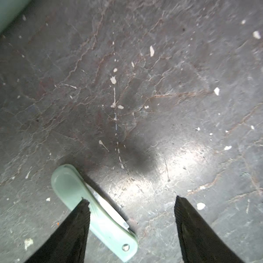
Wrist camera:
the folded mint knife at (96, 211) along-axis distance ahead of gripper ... 1.6 centimetres
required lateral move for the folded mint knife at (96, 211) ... Left
